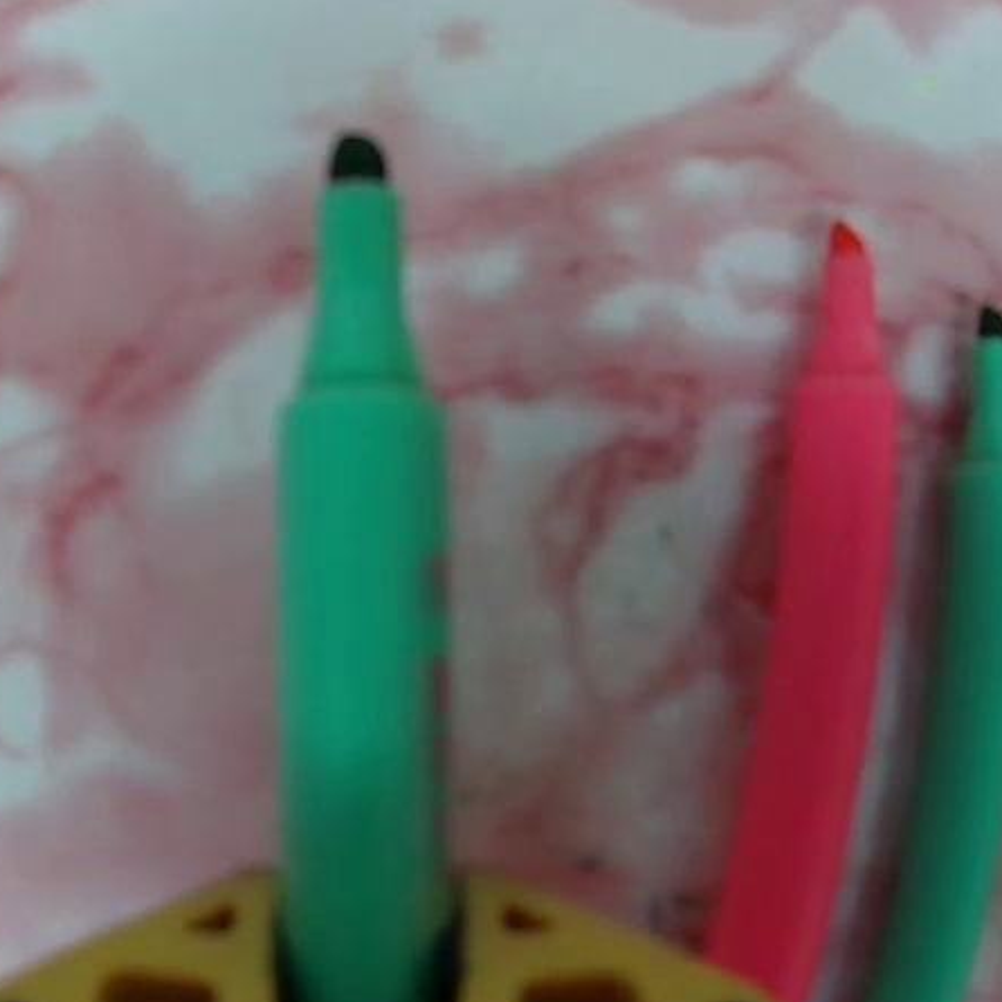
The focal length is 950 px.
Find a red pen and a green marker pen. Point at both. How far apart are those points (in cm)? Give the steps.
Red pen: pixel (798, 791), depth ≈ 10.5 cm
Green marker pen: pixel (362, 445), depth ≈ 7.4 cm
Gap in the image plane ≈ 7.0 cm
Depth gap = 10.5 − 7.4 = 3.1 cm
Total distance = √(gap in the image plane² + depth gap²) = √(7.0² + 3.1²) = 7.7 cm
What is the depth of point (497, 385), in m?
0.129
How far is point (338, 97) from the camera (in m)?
0.141
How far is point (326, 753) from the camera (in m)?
0.070
